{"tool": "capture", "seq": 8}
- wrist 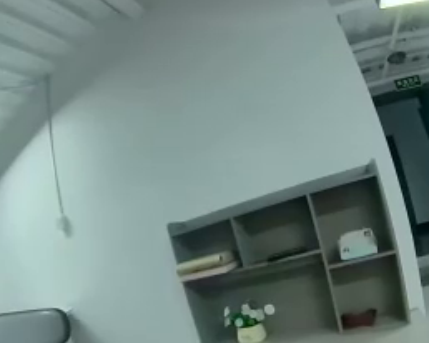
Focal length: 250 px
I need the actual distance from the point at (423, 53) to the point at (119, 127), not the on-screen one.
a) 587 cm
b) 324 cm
b) 324 cm
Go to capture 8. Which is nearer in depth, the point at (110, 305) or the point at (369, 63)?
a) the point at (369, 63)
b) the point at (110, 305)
b) the point at (110, 305)
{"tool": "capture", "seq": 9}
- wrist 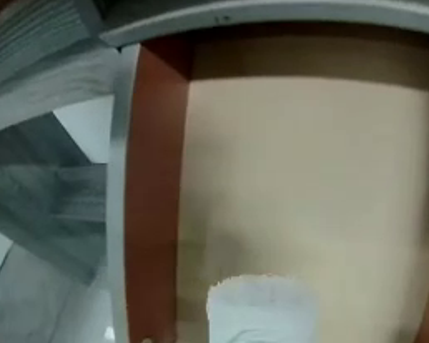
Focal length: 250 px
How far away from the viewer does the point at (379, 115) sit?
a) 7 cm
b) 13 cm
b) 13 cm
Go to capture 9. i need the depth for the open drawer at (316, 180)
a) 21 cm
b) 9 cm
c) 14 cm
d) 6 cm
c) 14 cm
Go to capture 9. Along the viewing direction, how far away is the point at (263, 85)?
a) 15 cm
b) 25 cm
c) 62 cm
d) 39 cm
a) 15 cm
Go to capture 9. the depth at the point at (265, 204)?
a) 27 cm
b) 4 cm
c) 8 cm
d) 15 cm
d) 15 cm
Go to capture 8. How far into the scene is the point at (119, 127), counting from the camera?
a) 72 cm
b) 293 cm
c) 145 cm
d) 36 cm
c) 145 cm
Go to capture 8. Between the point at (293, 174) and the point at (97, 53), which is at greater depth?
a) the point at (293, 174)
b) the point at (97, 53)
b) the point at (97, 53)
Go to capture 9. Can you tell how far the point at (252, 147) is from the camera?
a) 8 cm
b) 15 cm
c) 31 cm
b) 15 cm
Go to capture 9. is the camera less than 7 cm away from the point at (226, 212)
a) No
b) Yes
a) No
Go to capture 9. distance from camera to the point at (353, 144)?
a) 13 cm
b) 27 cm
a) 13 cm
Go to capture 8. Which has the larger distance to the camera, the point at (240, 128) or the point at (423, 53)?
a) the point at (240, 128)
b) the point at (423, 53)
b) the point at (423, 53)
